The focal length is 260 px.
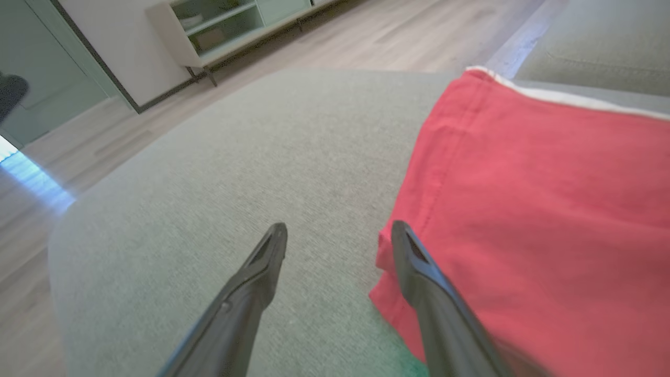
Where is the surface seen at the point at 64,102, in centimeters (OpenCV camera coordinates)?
(-228.1, -89.7, 205.7)

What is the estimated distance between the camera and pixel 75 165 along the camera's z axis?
1517mm

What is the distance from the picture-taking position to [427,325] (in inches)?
2.73

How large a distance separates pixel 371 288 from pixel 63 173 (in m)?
2.17

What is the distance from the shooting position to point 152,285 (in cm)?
19.6

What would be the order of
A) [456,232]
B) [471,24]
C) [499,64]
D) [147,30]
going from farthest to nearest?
[147,30], [471,24], [499,64], [456,232]

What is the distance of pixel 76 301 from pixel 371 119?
31.8 cm

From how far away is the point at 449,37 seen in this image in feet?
4.37

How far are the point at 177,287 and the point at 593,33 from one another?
0.59 metres

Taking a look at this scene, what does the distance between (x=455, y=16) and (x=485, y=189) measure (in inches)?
77.02

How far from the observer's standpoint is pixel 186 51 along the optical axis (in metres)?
1.60

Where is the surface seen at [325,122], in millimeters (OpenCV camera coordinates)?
(-11, -93, 277)

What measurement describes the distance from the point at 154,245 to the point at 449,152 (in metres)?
0.24

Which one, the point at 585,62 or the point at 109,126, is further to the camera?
the point at 109,126

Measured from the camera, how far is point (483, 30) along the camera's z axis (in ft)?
4.24

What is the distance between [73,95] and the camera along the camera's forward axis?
2067 mm

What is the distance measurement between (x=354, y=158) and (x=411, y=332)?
0.14 meters

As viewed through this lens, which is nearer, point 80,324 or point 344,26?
point 80,324

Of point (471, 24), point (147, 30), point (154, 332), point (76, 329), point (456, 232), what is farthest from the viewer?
point (147, 30)

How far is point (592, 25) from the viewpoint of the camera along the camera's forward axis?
0.35 meters

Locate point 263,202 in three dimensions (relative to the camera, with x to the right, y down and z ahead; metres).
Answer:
(-0.059, -0.005, 0.213)

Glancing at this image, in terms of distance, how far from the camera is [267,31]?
1.78 meters
